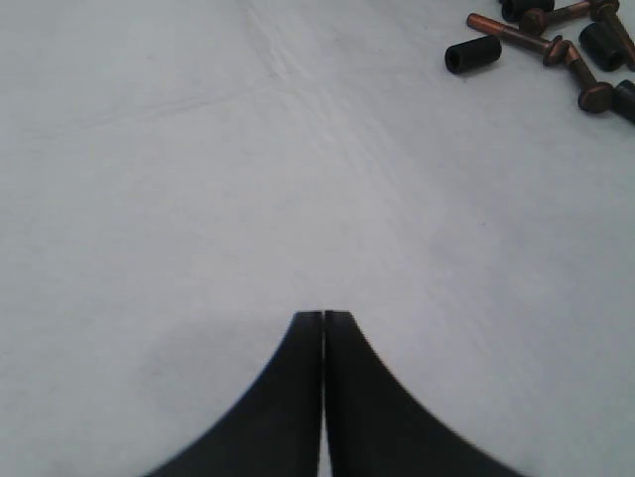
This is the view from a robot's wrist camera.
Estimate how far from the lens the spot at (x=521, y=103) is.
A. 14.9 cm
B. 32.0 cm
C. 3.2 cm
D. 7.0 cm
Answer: B
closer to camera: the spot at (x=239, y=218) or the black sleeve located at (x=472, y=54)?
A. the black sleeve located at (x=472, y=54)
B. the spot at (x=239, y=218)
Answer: B
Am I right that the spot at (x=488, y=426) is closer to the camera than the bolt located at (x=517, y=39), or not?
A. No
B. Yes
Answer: B
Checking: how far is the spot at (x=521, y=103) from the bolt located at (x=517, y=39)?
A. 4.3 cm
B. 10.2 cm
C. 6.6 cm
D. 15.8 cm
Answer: C
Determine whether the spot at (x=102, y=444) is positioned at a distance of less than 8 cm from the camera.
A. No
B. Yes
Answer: A
